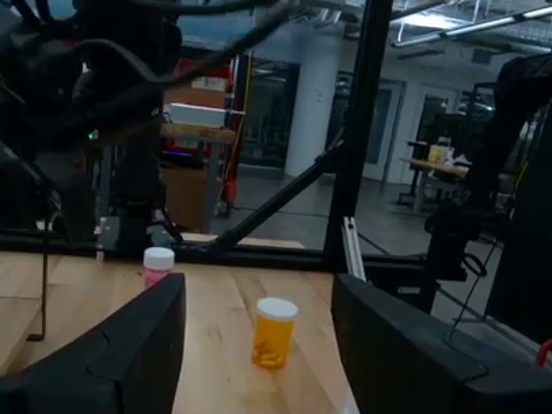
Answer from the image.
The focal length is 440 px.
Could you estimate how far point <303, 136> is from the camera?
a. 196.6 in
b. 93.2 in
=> a
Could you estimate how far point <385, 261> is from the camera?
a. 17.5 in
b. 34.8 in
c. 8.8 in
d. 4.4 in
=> b
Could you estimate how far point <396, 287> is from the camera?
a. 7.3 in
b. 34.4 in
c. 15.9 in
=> b
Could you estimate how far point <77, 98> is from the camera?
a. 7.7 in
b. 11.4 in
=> b
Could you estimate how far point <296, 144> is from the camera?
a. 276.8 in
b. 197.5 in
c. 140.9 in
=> b
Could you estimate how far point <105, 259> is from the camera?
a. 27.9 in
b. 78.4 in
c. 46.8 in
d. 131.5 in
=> a
